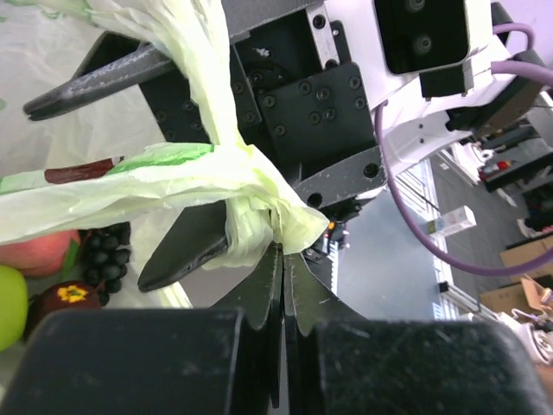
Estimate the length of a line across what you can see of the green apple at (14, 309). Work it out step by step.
True size ≈ 6.6 cm
Edges: (14, 269), (14, 343)
Size in the image = 343 - 269 = 74 px
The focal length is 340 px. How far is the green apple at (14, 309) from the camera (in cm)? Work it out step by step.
Depth = focal length · true size / size in the image = 340 · 6.6 / 74 = 30.3 cm
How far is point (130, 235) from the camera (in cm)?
42.1
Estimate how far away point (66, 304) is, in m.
0.317
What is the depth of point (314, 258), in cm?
64.8
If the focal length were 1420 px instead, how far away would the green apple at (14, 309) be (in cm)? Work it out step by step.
Depth = focal length · true size / size in the image = 1420 · 6.6 / 74 = 126.6 cm
